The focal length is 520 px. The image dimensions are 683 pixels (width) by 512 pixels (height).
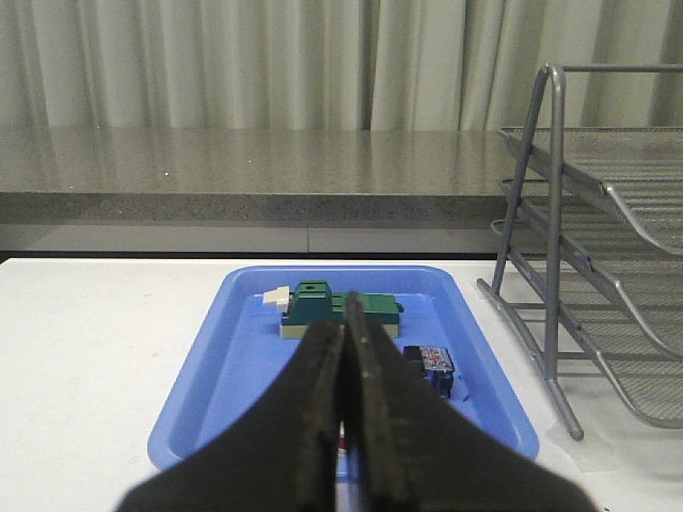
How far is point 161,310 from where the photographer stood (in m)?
0.59

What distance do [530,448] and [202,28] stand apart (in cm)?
113.6

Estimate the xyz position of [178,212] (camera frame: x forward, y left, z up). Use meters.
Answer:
(0.707, 0.220, 0.026)

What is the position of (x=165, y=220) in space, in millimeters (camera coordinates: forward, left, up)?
(712, 239, 16)

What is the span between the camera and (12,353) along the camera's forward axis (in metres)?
0.51

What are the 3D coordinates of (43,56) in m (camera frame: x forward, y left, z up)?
(1.155, 0.655, 0.386)

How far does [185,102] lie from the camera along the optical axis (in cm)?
123.1

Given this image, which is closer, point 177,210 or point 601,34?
point 177,210

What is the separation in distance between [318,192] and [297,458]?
25.37 inches

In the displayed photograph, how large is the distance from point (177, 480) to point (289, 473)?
0.042ft

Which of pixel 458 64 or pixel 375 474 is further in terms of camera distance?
pixel 458 64

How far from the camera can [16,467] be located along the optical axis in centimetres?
37.0

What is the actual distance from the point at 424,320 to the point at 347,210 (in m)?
0.21

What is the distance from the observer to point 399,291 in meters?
0.62

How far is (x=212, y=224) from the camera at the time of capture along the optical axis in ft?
2.35

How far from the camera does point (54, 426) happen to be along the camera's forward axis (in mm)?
410

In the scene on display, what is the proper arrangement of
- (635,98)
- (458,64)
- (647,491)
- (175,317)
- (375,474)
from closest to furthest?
(375,474), (647,491), (175,317), (458,64), (635,98)

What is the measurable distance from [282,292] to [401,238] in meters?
0.25

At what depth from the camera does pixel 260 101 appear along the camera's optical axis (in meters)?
1.22

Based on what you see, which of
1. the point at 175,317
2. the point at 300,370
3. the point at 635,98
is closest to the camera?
the point at 300,370

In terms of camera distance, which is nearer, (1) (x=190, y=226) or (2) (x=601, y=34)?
(1) (x=190, y=226)

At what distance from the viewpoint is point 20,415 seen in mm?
421

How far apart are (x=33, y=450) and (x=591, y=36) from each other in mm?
1355
